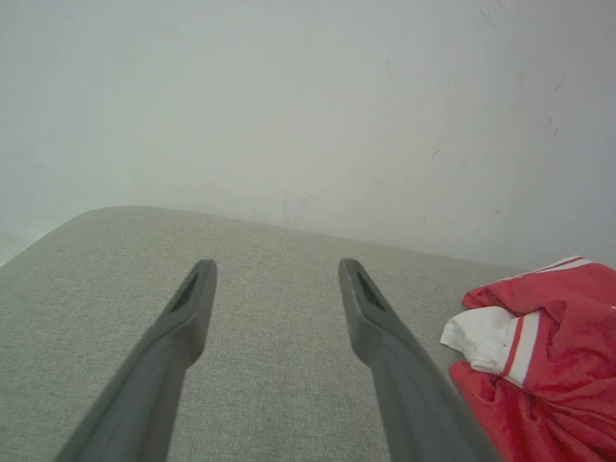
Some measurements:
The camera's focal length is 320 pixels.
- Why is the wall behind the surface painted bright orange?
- The wall isn't orange; it is a pale, whitish grey.
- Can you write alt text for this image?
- A robot gripper's view of a grey-beige surface with crumpled red and white fabric on the right.
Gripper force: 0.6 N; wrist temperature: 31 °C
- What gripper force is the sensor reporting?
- 0.6 N
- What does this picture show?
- Two dark gripper fingers reach over a grey-beige, fabric-like surface in front of a plain pale wall, with a bunched red and white cloth at the right.
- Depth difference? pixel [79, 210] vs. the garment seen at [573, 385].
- 40.6 cm
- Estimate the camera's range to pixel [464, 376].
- 24.2 cm
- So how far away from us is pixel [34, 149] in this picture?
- 54.4 cm
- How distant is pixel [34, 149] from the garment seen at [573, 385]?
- 79.1 cm
